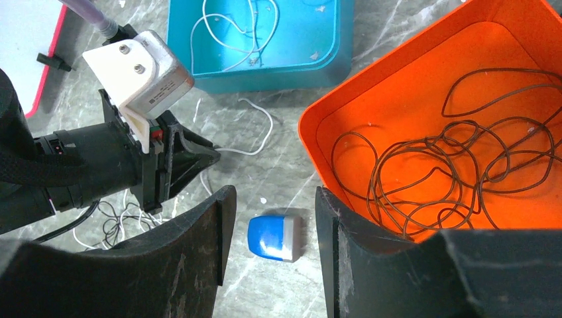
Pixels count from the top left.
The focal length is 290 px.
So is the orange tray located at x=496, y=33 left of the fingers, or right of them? right
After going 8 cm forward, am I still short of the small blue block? no
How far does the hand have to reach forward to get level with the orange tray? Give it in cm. 14.8 cm
